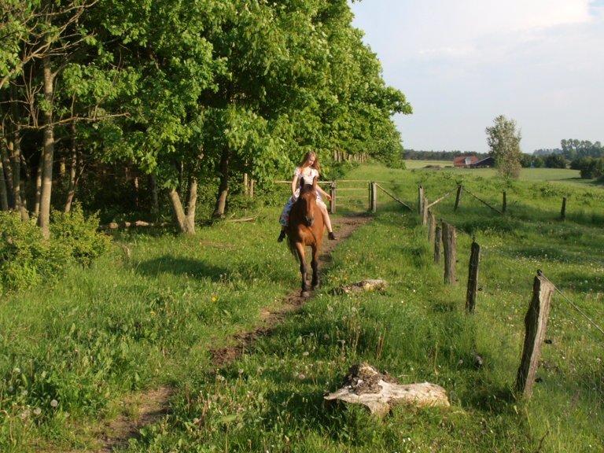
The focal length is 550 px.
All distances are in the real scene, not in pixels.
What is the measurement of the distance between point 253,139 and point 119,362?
8.33 m

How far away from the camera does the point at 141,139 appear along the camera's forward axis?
1245 cm

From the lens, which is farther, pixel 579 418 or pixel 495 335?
pixel 495 335

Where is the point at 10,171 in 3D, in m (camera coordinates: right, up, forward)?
(-6.88, 1.29, 12.90)

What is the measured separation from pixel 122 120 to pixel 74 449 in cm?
941

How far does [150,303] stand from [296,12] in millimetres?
10052

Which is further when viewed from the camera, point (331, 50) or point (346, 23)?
point (346, 23)

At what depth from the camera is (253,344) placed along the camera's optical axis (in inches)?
309

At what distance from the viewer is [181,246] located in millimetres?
14531

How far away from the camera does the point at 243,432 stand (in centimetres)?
512

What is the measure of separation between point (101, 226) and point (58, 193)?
423 centimetres

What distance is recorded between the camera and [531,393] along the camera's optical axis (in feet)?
18.9

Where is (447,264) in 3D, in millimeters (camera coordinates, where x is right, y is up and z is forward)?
(2919, -763, 10922)

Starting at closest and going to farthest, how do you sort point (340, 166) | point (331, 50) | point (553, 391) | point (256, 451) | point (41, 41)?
point (256, 451), point (553, 391), point (41, 41), point (331, 50), point (340, 166)

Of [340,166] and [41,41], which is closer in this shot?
[41,41]

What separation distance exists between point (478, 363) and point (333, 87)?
13677mm

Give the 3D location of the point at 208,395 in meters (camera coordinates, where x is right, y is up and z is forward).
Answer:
(-0.95, -1.72, 5.54)

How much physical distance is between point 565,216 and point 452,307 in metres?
25.3

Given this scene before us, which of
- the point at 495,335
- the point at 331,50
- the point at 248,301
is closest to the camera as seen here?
the point at 495,335

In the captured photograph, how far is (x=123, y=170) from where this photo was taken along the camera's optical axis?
1867cm

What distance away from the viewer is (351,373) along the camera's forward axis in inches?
222

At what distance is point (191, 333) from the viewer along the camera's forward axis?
309 inches

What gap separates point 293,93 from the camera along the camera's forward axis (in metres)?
15.4
